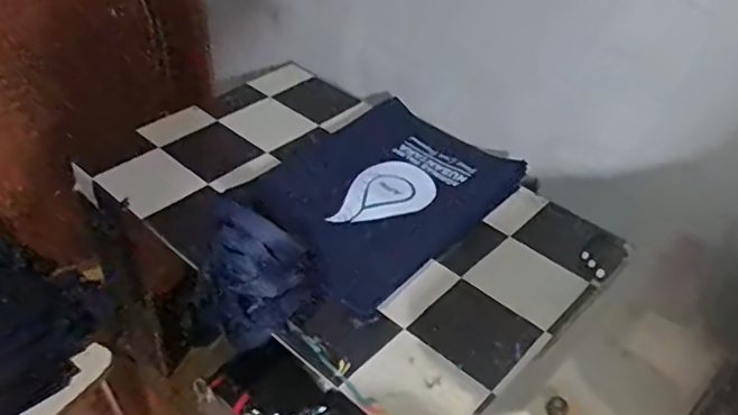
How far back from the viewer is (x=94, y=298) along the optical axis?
4.088 feet

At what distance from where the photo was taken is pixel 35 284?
1.180m

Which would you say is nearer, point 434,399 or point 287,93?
point 434,399

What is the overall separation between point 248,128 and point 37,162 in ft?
1.314

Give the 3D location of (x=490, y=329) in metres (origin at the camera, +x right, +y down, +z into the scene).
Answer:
(0.161, 0.161, 0.843)

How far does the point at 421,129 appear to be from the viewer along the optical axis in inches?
45.31

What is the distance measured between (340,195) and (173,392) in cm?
69.5

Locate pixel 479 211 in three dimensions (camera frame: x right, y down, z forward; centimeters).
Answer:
(17.9, 0.6, 103.4)

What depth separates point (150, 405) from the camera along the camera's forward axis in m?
1.403

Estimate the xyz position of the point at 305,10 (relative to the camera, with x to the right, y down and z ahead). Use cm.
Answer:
(-14.3, -44.5, 144.3)

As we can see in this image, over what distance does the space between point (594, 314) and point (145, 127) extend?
0.876 m

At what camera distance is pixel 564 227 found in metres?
1.025

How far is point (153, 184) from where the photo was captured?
3.678 ft

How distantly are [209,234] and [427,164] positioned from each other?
0.382 m

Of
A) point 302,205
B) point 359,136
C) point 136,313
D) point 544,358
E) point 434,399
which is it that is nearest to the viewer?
point 544,358

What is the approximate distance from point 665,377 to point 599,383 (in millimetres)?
65

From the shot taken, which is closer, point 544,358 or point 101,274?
point 544,358

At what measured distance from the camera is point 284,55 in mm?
1475

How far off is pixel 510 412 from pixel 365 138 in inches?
26.61

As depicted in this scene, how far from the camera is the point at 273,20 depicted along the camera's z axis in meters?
1.430

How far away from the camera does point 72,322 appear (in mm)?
1253

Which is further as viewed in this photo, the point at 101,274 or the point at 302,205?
the point at 101,274

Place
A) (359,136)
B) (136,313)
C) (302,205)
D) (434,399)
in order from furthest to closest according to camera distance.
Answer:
(136,313) > (359,136) > (302,205) > (434,399)
